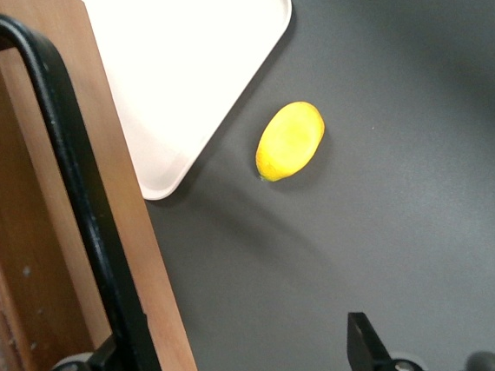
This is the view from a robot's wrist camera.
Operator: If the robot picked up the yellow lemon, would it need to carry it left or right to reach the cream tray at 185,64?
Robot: left
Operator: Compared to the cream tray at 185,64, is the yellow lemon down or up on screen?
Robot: down
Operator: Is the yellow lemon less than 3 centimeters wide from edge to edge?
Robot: no
